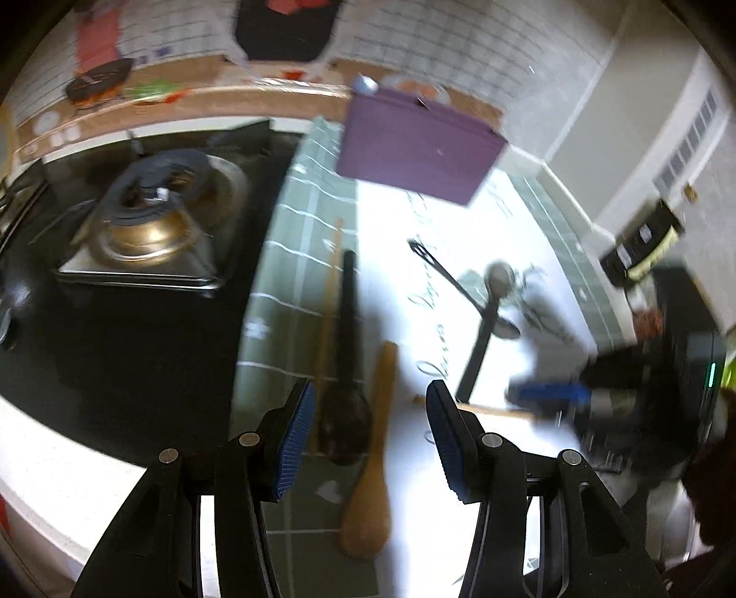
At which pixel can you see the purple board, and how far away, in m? x=414, y=143, 0.265 m
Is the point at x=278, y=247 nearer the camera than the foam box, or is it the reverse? This photo doesn't show any foam box.
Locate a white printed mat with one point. x=400, y=276
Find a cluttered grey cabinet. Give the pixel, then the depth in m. No cluttered grey cabinet in view, so I can't say.
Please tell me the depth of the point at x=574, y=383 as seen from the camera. 0.165 m
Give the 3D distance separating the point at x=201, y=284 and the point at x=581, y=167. 0.607 m
